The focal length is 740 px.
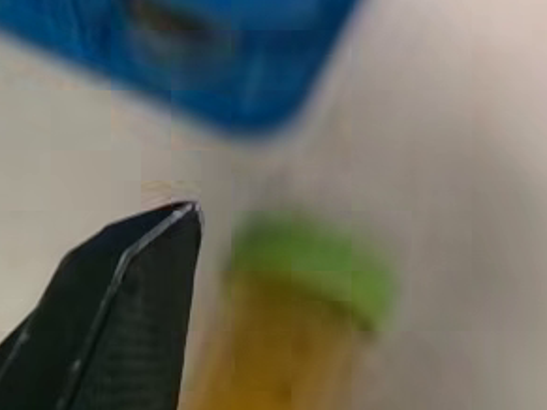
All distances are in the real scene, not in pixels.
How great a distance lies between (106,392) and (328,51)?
0.479 ft

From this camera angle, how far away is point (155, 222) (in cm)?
8.8

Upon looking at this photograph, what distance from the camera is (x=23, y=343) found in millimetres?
68

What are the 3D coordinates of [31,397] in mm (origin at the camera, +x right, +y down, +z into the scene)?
(-20, 16, 64)

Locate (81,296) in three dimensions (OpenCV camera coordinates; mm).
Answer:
(-18, 9, 72)

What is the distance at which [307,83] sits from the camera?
194 millimetres

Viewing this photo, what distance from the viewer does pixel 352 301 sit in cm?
15.4

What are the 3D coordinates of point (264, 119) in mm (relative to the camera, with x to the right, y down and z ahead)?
(-2, -22, 190)

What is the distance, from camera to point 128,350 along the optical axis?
0.074 meters

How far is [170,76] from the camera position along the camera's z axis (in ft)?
0.607

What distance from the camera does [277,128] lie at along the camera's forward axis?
19.5 centimetres

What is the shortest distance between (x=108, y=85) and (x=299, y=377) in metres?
0.098

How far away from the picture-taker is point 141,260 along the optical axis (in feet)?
0.260

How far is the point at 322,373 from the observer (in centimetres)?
14.4
